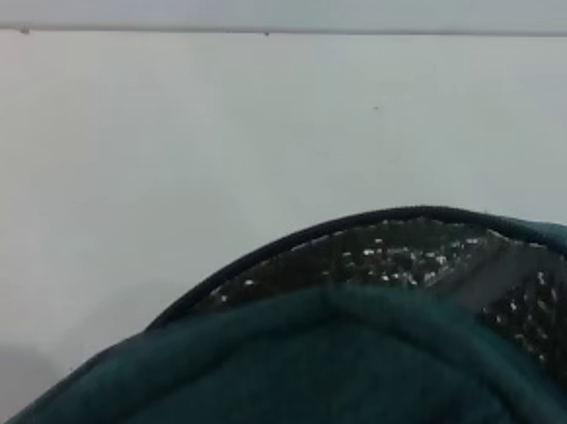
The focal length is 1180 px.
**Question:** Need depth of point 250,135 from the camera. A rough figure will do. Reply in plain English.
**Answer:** 51 cm or so.

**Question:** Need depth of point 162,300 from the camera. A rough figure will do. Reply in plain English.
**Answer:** Close to 42 cm.

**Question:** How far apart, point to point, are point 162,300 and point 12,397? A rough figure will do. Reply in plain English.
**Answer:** Estimated: 8 cm.

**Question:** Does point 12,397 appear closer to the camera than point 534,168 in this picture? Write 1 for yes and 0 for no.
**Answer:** 1

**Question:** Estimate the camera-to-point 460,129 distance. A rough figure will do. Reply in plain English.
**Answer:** It's roughly 62 cm from the lens.

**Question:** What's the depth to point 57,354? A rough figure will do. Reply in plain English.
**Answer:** I'd estimate 38 cm.

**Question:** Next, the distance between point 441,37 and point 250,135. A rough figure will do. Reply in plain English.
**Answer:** That's roughly 20 cm.

